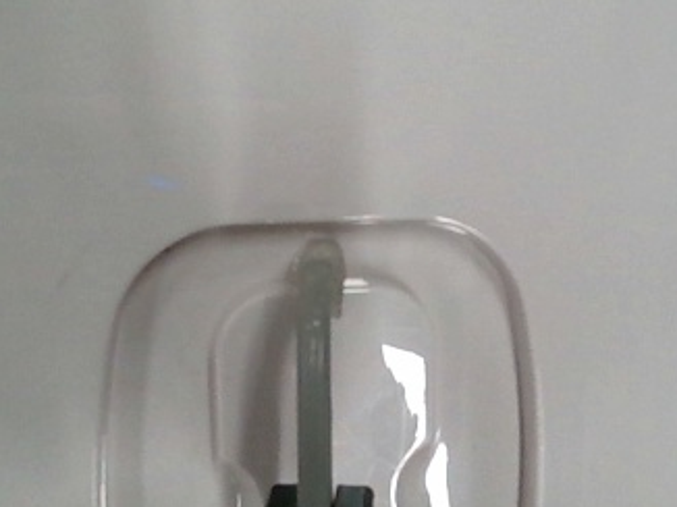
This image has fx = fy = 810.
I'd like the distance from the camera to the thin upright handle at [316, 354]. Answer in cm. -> 20.7 cm
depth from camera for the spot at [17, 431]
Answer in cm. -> 23.9 cm
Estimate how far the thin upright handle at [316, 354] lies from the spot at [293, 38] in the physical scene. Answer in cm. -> 9.7 cm
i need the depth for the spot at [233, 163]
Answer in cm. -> 24.5 cm
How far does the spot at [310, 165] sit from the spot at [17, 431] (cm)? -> 11.7 cm
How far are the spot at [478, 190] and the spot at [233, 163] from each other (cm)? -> 7.4 cm
